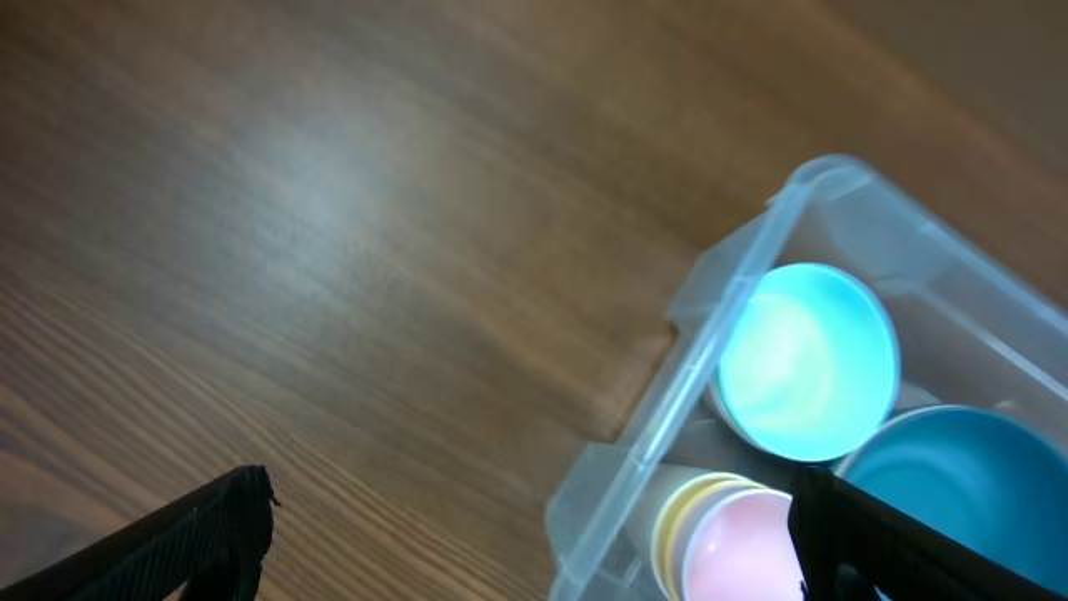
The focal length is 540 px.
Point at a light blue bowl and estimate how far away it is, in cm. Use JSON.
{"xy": [810, 364], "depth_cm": 37.6}
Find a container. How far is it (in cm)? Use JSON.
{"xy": [980, 331], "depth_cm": 31.7}
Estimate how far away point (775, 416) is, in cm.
36.9
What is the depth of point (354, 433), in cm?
35.0
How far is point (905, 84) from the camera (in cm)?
44.6
